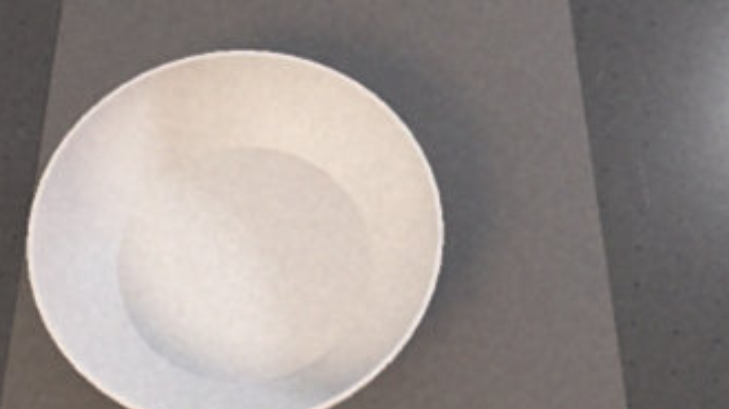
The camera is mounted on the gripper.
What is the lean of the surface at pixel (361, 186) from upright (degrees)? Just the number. 53
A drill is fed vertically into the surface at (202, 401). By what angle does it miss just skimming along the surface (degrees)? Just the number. 47
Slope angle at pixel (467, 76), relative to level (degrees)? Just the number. 0
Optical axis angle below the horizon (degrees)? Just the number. 65
